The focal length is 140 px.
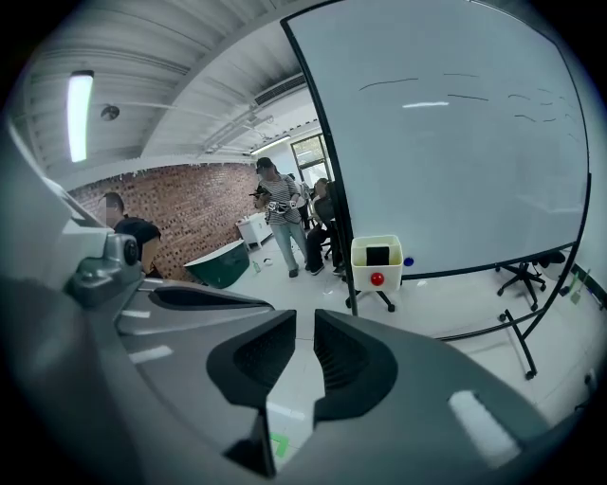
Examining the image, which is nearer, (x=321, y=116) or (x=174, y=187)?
(x=321, y=116)

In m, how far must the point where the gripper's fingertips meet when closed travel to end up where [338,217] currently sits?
0.316

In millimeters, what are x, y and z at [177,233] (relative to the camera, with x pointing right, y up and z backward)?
(-2383, 119, -2186)

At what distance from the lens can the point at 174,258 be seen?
2074 millimetres

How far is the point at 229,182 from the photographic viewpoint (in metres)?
3.506

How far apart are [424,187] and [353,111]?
0.247m

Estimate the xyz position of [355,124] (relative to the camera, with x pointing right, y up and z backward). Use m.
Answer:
(0.119, 0.271, -0.272)

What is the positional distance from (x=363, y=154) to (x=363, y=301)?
1335mm

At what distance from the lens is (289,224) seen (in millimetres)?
1775

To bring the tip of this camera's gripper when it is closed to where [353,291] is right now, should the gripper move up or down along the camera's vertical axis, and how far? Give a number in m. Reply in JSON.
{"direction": "down", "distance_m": 0.131}

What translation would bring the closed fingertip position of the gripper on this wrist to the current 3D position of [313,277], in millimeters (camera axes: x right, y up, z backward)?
(129, -444, -1760)

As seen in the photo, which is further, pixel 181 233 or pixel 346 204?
pixel 181 233

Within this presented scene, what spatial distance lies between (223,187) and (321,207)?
3.255 metres

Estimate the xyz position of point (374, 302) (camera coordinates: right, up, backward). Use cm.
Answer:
(66.3, -59.7, -121.7)

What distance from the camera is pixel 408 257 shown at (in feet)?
1.196

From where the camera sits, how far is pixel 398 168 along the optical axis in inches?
11.11

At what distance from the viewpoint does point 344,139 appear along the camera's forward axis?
0.297m

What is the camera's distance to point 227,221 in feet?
10.797

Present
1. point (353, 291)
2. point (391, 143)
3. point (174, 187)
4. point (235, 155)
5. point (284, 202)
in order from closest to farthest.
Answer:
point (391, 143), point (353, 291), point (284, 202), point (174, 187), point (235, 155)

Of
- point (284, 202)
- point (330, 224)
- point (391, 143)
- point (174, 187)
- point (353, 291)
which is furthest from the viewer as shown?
point (174, 187)

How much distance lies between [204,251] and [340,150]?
3224mm

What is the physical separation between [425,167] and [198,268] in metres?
2.712

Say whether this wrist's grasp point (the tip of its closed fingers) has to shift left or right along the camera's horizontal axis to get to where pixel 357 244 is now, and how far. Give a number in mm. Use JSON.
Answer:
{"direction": "right", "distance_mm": 157}

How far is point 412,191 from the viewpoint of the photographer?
0.293m

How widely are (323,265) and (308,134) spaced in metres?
3.660

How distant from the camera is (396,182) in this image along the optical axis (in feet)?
0.980

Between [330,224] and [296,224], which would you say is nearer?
[330,224]
